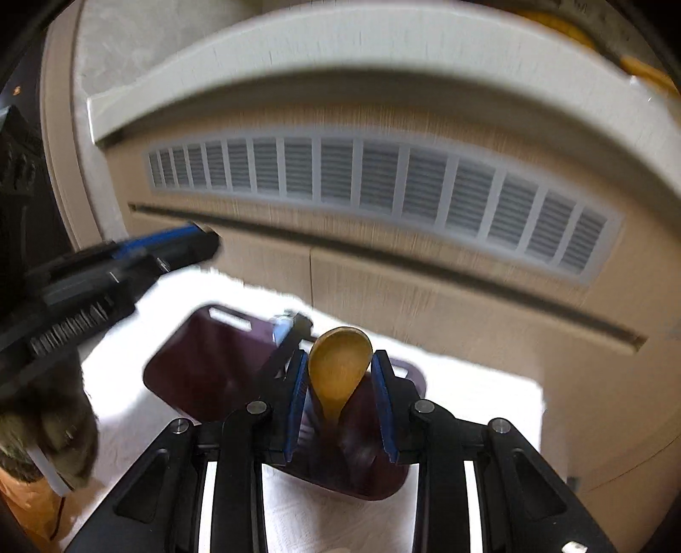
Question: Please report the distance between the lens and the wooden spoon at (339,366). Measure in inches. Round it.
Answer: It's roughly 5 inches from the lens.

Question: Which is the more faraway one, the black utensil at (290,336) or pixel (391,287)?
Answer: That's pixel (391,287).

Question: How far would I have to move to get from the white cloth at (468,383) to the wooden spoon at (339,366) in a straight line? Measure in inches. Round it.
Answer: That's roughly 8 inches.

Question: Estimate how far from the lens the white cloth at (468,383) is. Measure in inches. Round it.
Answer: Close to 10 inches.

